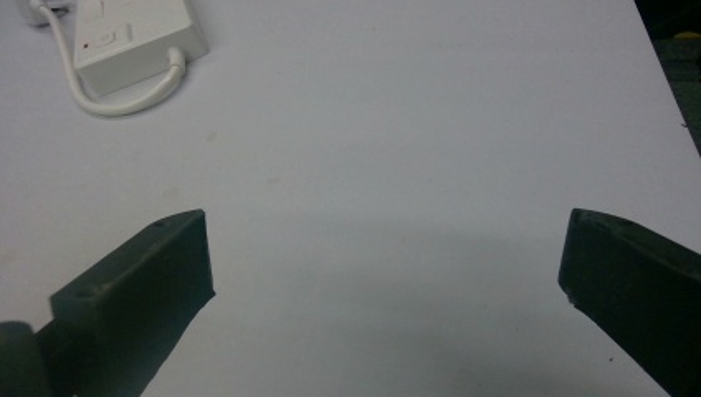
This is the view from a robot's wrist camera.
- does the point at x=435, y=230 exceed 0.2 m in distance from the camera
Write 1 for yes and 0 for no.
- 0
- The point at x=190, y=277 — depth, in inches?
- 3.2 in
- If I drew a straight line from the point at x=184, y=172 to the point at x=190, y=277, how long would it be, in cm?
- 13.6 cm
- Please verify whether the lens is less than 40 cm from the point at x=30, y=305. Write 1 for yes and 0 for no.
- 1
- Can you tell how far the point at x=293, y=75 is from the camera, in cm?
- 23.9 cm
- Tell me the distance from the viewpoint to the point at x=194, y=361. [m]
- 0.140 m
